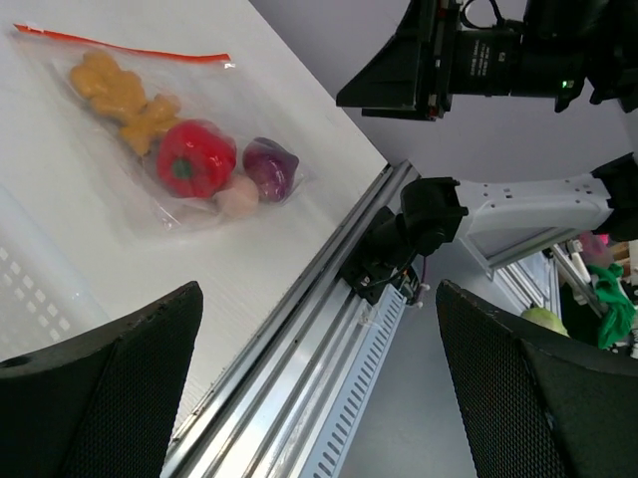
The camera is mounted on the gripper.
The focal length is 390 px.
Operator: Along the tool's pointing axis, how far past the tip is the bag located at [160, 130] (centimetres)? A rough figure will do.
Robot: 28
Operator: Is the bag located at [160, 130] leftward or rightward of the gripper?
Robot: left
